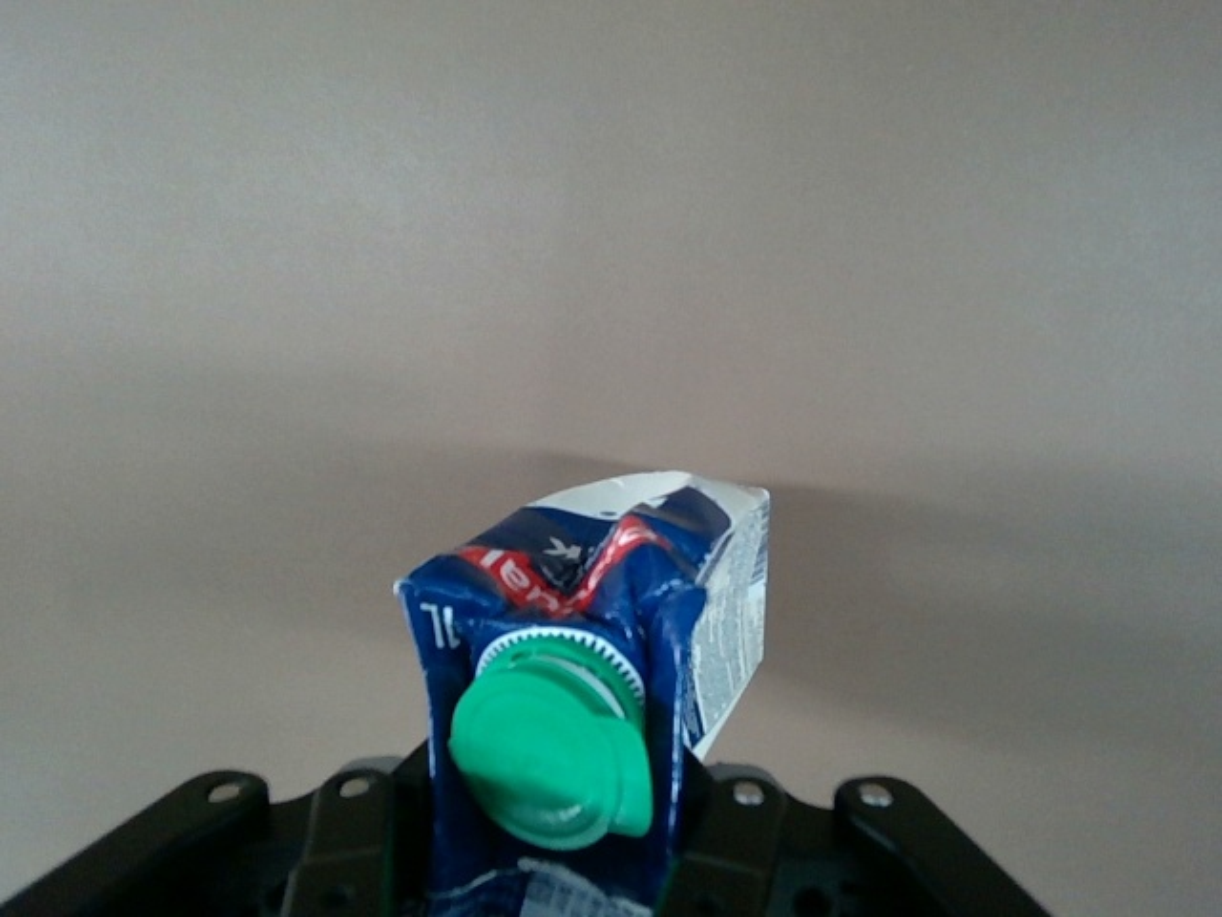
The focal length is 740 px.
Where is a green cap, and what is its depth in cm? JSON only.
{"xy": [548, 753], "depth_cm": 11.6}
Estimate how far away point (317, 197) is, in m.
0.342
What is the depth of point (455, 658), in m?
0.130
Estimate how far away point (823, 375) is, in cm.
31.7
